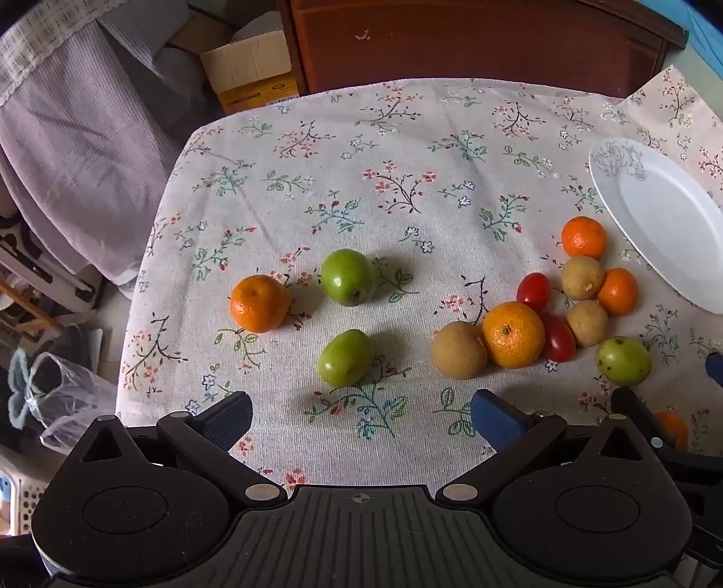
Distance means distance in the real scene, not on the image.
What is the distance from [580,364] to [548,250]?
0.081 m

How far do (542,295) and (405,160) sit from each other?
15.0cm

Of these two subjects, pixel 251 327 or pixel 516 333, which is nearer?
pixel 516 333

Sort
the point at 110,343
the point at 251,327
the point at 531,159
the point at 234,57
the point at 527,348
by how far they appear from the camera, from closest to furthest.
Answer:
the point at 527,348 < the point at 251,327 < the point at 531,159 < the point at 234,57 < the point at 110,343

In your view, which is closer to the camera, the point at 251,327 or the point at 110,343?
the point at 251,327

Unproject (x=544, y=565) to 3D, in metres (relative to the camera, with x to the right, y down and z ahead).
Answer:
(0.030, 0.041, 0.037)

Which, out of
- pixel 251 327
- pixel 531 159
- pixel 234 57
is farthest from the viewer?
pixel 234 57

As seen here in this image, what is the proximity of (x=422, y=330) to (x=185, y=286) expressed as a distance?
161 millimetres

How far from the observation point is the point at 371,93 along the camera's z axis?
292 mm

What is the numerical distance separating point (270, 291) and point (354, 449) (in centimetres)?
9.5

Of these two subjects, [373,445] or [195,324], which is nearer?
[373,445]

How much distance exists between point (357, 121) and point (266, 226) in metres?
0.139

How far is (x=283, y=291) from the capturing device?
0.186 meters

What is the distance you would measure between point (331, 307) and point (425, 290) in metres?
0.057

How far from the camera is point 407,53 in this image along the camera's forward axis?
0.870 ft

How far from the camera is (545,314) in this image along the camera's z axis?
170 millimetres

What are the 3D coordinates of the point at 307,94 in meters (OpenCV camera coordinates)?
(-0.059, -0.238, 0.310)

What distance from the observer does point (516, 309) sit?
0.516ft

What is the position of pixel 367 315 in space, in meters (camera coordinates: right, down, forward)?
(0.003, 0.002, 0.194)

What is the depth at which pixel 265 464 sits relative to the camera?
15.8 cm

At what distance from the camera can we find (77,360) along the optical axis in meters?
0.515

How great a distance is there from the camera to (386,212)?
22.7 centimetres

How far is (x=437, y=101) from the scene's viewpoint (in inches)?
10.92
